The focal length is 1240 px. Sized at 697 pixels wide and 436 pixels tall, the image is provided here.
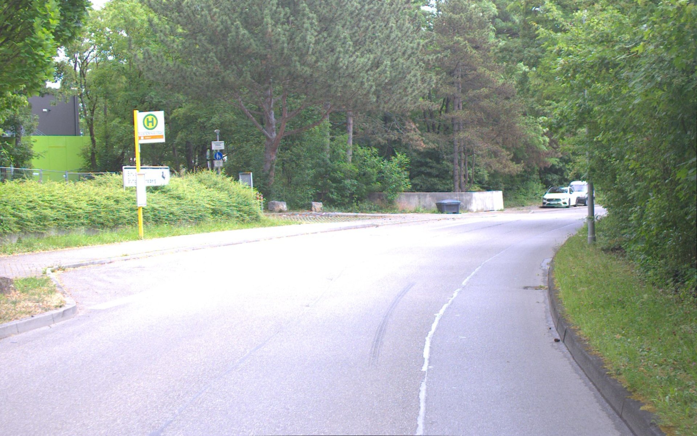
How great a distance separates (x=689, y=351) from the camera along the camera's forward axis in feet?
33.9

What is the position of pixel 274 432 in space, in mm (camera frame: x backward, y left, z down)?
(-7982, 460, 1393)

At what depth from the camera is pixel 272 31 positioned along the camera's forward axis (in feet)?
170

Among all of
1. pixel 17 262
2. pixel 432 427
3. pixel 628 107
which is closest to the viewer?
pixel 432 427

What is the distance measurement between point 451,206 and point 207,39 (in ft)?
47.8

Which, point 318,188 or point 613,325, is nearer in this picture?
point 613,325

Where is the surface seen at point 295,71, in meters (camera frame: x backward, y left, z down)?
(-52.63, 2.14, -5.97)

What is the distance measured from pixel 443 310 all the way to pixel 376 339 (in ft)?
10.5

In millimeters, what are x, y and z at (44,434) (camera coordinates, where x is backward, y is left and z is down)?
(-7814, 1895, 1377)

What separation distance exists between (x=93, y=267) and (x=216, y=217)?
56.1ft

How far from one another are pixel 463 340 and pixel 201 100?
44854mm

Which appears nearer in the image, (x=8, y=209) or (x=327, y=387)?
(x=327, y=387)

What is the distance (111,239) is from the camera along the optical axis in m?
30.7

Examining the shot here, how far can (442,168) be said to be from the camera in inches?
2968

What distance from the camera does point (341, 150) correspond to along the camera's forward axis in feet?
203

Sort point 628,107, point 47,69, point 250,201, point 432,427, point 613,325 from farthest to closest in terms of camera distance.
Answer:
point 250,201, point 628,107, point 47,69, point 613,325, point 432,427

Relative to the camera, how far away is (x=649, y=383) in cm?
855

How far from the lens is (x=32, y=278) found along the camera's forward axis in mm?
18741

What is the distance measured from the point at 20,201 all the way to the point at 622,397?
2273cm

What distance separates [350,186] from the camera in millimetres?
61296

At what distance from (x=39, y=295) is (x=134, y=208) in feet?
61.5

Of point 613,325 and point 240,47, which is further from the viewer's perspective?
point 240,47

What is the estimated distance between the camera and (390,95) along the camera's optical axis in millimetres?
55165
